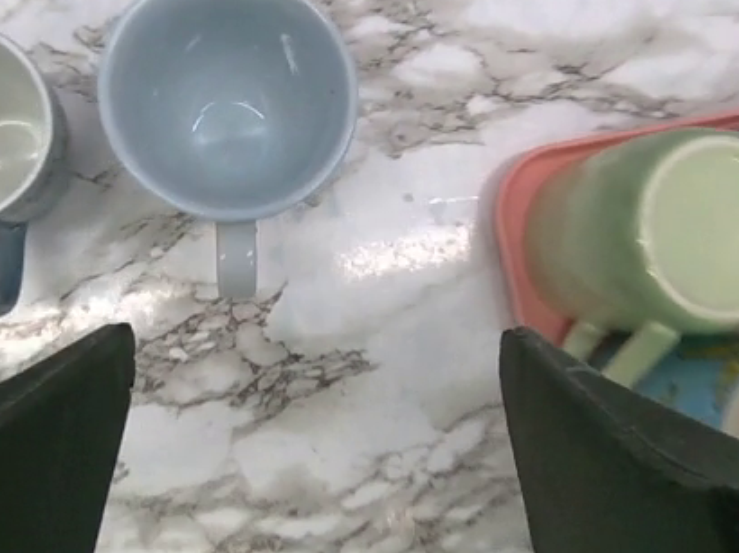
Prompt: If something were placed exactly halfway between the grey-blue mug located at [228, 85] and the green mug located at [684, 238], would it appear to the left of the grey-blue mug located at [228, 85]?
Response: No

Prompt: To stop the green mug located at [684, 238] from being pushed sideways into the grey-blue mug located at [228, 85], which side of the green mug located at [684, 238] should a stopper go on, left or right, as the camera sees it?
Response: Left

